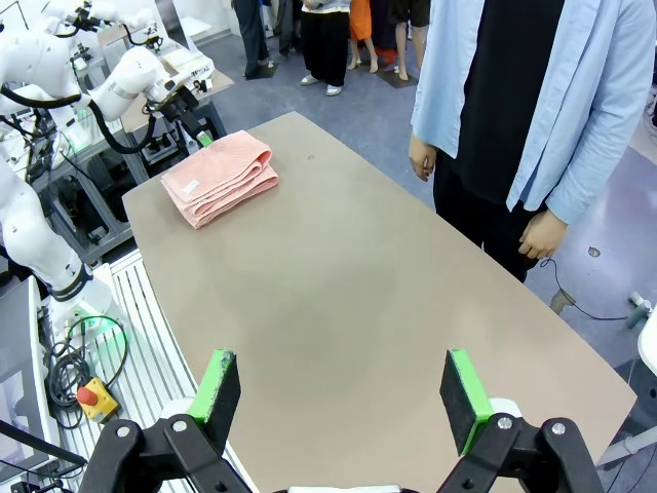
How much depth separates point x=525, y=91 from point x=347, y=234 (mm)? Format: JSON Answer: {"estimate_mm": 245}
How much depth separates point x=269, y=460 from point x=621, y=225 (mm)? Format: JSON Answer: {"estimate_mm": 1282}
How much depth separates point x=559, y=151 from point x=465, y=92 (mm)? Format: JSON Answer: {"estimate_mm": 111}
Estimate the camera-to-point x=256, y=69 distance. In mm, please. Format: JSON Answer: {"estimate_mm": 3477}
